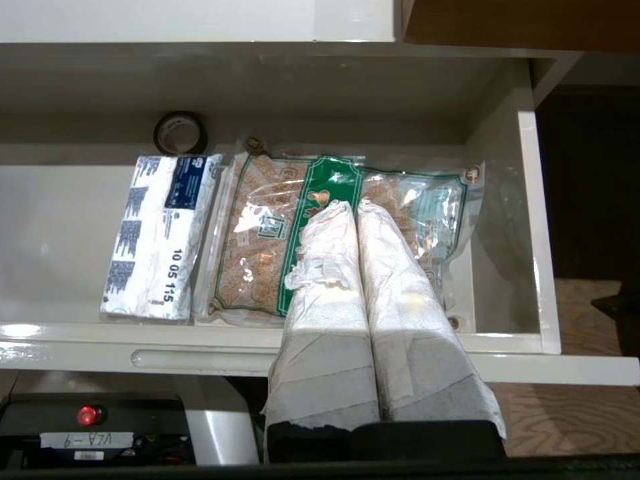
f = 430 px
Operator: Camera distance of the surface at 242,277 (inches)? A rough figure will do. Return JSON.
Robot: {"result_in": 18}
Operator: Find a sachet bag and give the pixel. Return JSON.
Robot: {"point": [261, 233]}
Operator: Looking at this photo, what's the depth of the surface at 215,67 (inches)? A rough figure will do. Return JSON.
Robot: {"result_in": 17}
